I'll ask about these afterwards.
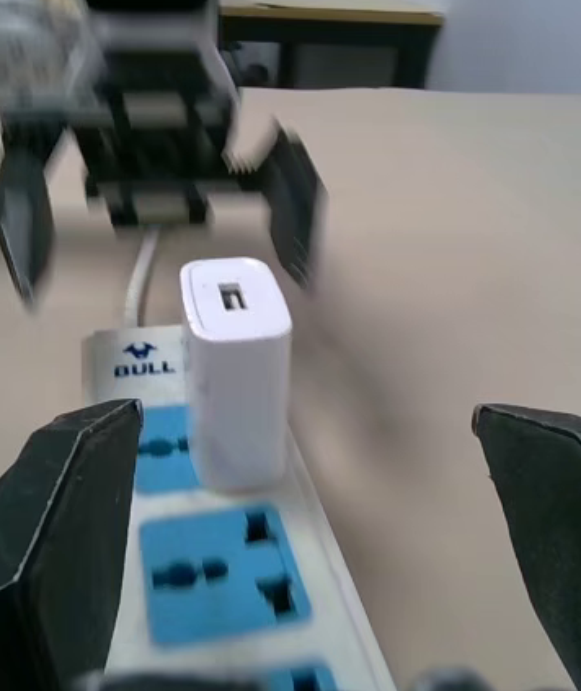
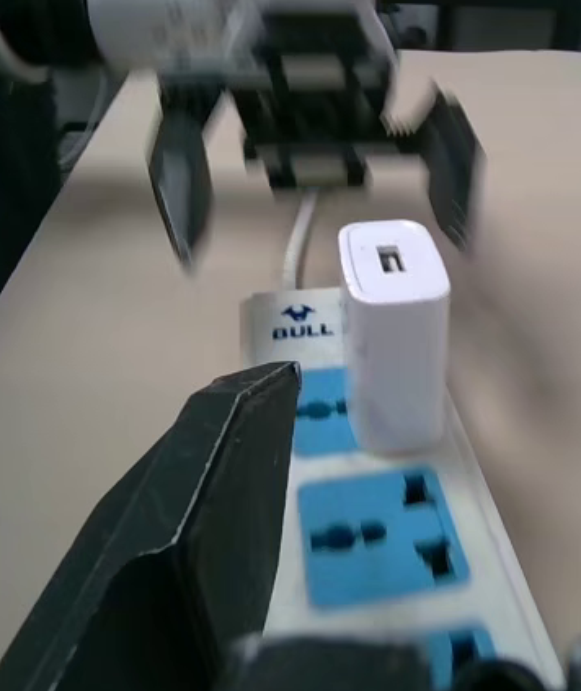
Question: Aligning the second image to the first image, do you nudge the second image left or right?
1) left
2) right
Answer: 1

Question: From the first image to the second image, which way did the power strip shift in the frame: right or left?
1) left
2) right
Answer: 2

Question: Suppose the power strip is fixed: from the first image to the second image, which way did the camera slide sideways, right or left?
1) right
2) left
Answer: 2

